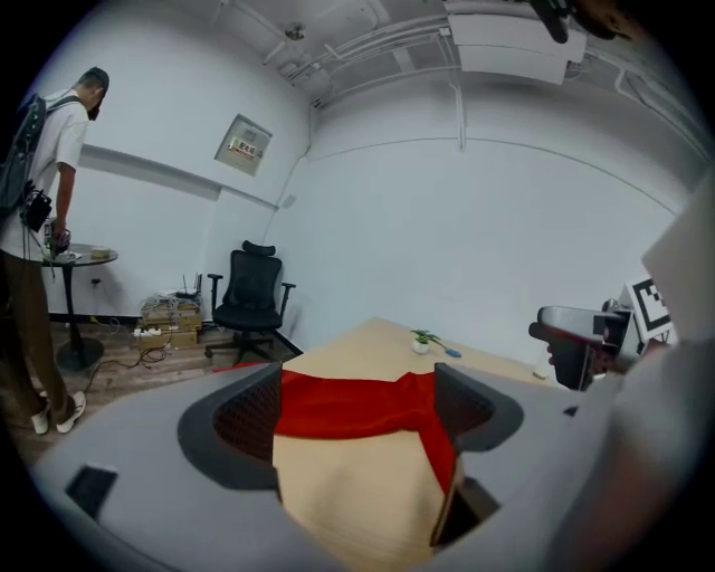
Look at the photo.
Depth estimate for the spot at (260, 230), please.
approximately 65.4 in

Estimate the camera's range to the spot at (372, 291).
approximately 46.7 in

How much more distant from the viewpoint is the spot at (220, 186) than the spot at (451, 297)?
approximately 10.4 in

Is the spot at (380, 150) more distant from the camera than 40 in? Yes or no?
yes

